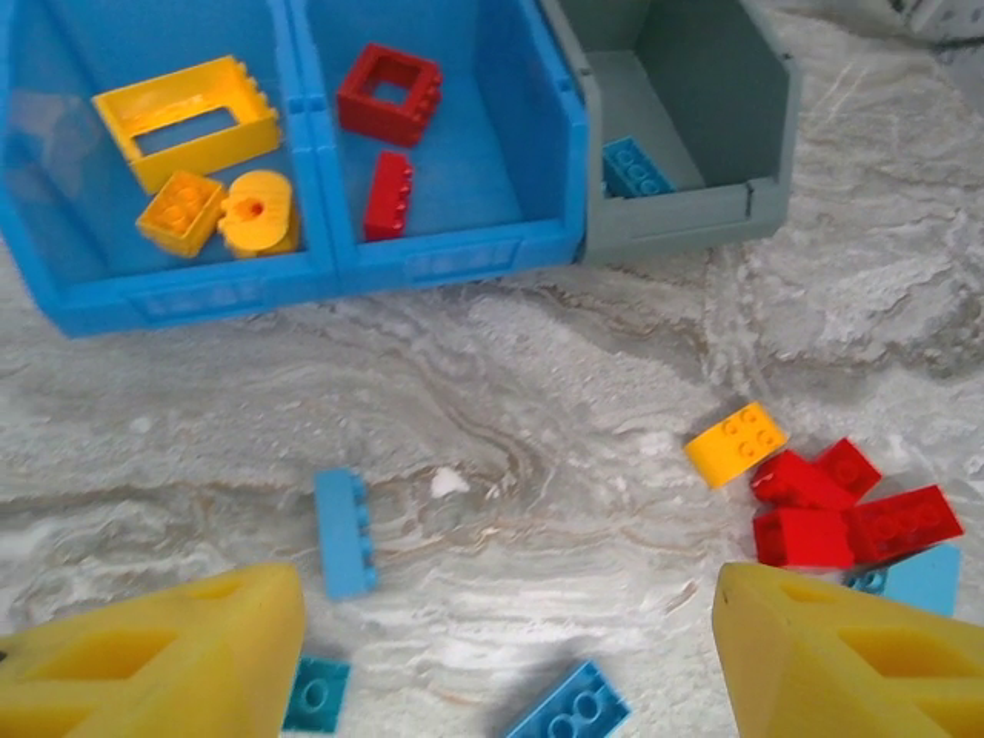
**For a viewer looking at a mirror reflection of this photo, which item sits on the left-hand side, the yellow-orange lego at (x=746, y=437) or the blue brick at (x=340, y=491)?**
The yellow-orange lego

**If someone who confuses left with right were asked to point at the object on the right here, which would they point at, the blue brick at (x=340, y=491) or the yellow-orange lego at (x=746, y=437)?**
The blue brick

